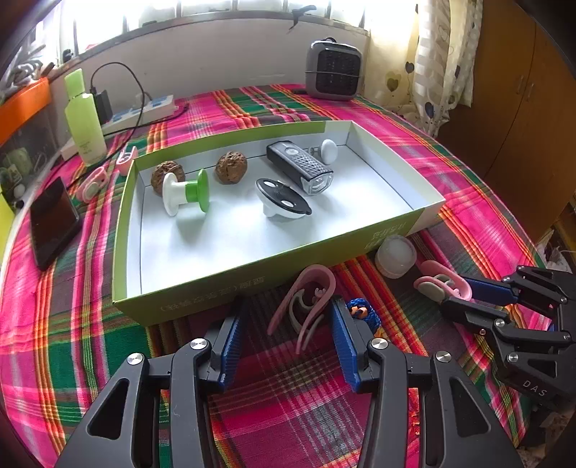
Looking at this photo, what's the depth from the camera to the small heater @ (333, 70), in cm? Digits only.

32.9

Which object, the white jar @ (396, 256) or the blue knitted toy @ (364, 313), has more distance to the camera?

white jar

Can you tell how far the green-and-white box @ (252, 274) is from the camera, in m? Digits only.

0.108

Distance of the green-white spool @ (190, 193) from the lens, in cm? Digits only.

14.8

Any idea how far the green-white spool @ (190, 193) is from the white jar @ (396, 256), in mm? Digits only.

151

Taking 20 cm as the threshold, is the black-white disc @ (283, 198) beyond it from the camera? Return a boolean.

False

